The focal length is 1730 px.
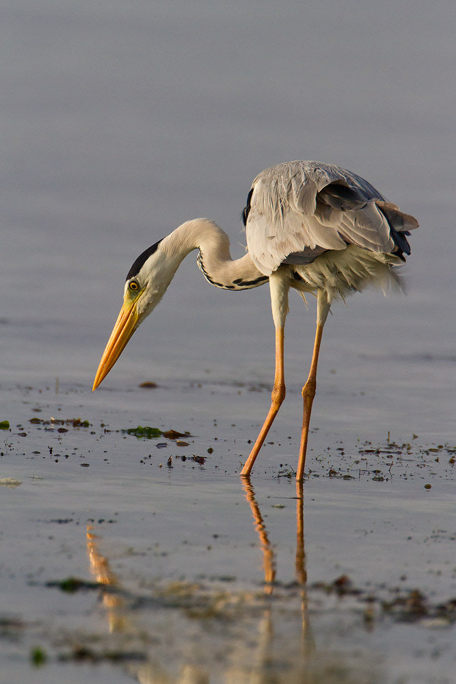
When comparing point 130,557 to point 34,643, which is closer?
point 34,643

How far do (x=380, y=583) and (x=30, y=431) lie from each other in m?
7.15

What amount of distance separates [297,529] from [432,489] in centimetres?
245

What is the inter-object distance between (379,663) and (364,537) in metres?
3.36

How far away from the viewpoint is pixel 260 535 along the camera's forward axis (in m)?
9.24

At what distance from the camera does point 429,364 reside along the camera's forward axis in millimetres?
25422

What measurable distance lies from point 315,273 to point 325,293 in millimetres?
493

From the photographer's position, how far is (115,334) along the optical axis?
15680 mm

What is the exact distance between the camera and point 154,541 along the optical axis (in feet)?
28.7

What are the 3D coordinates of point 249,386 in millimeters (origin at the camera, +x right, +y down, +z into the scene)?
(266, 535, 21047)

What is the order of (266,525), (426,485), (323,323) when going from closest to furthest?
(266,525) < (426,485) < (323,323)

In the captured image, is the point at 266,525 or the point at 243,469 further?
the point at 243,469

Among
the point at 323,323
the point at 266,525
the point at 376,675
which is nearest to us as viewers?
the point at 376,675

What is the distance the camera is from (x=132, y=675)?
226 inches

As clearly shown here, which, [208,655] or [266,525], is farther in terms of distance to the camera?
[266,525]

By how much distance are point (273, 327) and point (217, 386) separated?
8.75m

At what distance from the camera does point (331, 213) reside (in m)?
12.7

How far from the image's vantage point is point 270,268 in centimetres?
1348

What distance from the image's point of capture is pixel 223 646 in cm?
614

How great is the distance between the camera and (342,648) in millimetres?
6203

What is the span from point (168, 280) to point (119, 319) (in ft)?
1.86

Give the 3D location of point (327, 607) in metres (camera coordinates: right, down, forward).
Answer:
(0.40, 1.07, 6.96)

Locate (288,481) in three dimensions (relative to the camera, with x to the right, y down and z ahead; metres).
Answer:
(0.44, 1.00, 12.40)
